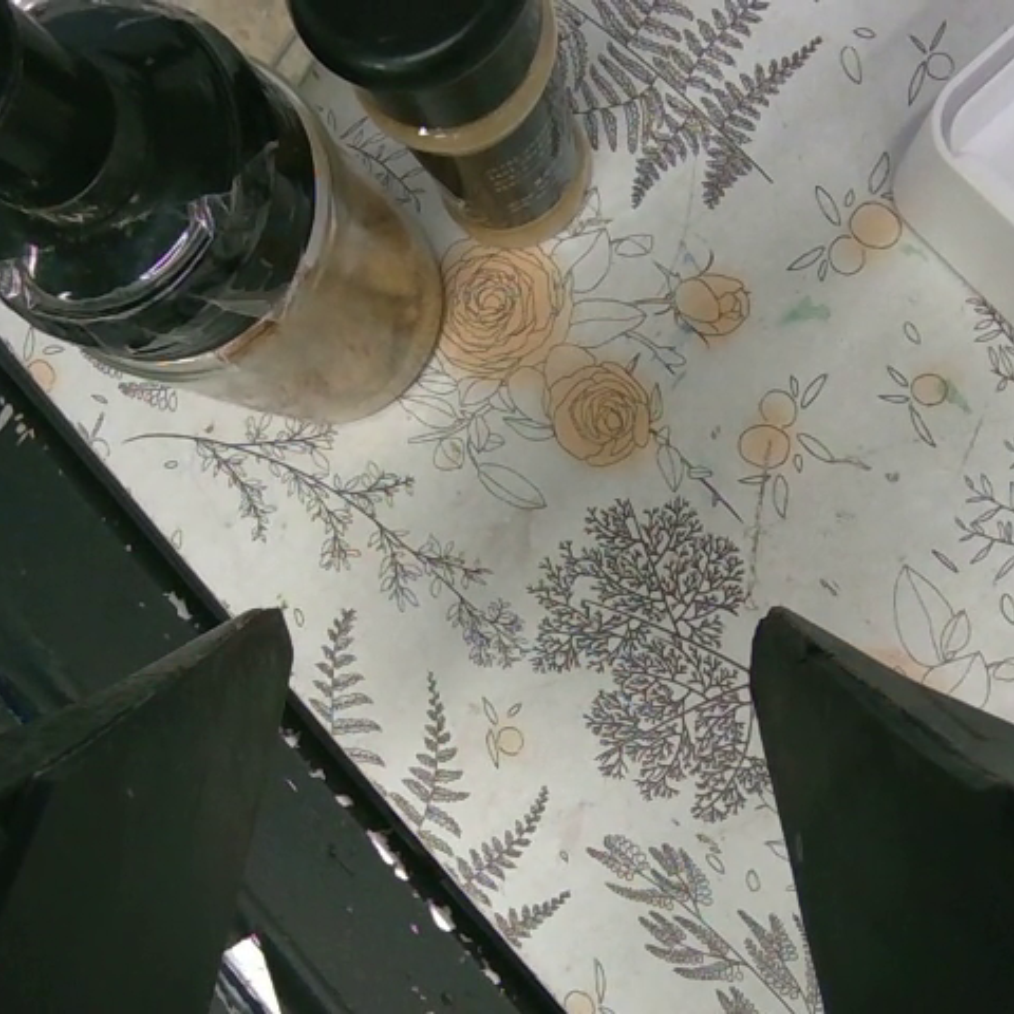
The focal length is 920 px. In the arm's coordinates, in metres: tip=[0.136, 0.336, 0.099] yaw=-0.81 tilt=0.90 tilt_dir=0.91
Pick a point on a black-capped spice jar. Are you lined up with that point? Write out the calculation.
Black-capped spice jar: pixel (446, 62)
Spot straight below the gripper: (585, 592)
Error right in the image ≈ -0.008 m
Error up in the image ≈ 0.089 m
Image right, in the arm's axes = (cos(yaw), sin(yaw)) = (cos(-0.81), sin(-0.81)) = (0.689, -0.724)
Image up, in the arm's axes = (-sin(yaw), cos(yaw)) = (0.724, 0.689)
Move = error right × image right + error up × image up = -0.008 × (0.689, -0.724) + 0.089 × (0.724, 0.689) = (0.059, 0.067) m
Target = tip + move = (0.136, 0.336) + (0.059, 0.067) = (0.195, 0.403) m
Distance to move = √(0.059² + 0.067²) = 0.089 m
Lined up (within 0.02 m)? 0.089 ≥ 0.02, so no
